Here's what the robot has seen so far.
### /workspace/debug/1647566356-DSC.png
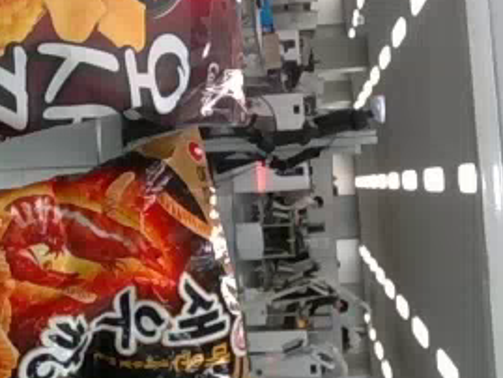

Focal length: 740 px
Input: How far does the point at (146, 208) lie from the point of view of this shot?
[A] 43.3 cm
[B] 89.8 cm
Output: [A]
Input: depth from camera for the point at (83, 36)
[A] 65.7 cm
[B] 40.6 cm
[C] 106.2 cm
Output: [B]
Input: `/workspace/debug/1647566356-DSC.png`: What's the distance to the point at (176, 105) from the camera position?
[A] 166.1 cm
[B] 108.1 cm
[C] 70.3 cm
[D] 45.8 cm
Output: [D]
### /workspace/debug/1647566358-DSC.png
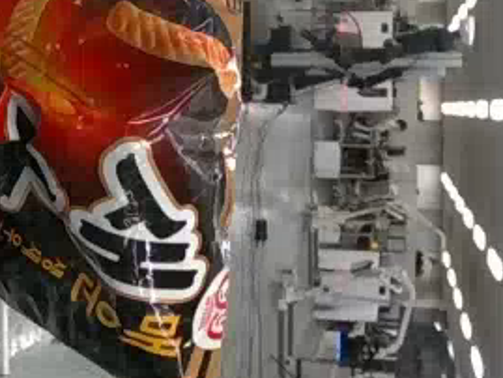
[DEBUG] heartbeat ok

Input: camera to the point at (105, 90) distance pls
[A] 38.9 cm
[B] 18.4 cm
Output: [B]
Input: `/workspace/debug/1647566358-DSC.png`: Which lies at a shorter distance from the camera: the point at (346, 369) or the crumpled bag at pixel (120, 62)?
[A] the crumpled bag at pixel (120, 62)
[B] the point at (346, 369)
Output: [A]
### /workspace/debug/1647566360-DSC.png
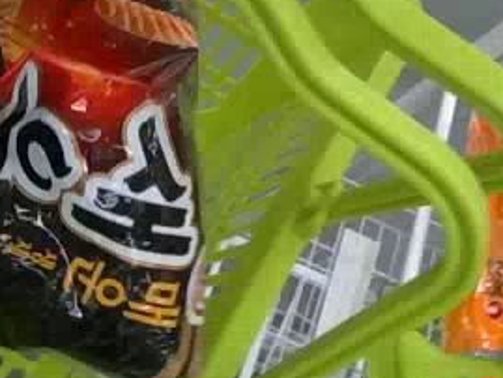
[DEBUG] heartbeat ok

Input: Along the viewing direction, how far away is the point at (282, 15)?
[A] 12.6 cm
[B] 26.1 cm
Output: [A]
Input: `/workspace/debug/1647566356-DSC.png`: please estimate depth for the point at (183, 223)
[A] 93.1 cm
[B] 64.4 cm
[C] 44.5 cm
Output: [C]
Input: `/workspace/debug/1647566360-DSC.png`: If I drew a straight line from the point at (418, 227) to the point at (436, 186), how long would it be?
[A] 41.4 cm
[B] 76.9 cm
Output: [A]
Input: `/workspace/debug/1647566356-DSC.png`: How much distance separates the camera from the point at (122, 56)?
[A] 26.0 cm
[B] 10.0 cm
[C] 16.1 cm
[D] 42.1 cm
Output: [D]
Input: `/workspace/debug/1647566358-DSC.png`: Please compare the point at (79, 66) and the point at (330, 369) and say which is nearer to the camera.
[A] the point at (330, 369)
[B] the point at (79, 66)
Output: [B]
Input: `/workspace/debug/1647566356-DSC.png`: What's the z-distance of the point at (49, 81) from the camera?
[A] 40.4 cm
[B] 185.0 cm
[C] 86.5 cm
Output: [A]
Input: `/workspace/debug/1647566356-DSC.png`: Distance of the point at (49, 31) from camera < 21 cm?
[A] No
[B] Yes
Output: [A]
